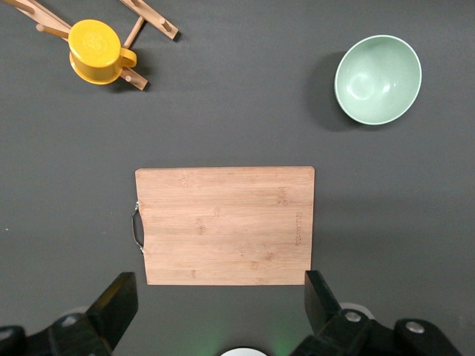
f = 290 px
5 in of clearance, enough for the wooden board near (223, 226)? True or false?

False

